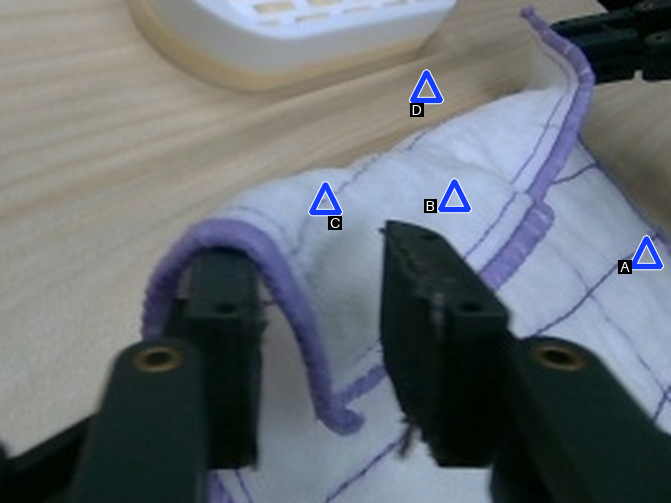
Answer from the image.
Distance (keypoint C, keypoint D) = 5.5 inches.
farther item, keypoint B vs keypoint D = Keypoint D.
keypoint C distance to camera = 5.6 inches.
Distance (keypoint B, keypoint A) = 5.4 inches.
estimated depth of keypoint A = 10.9 inches.
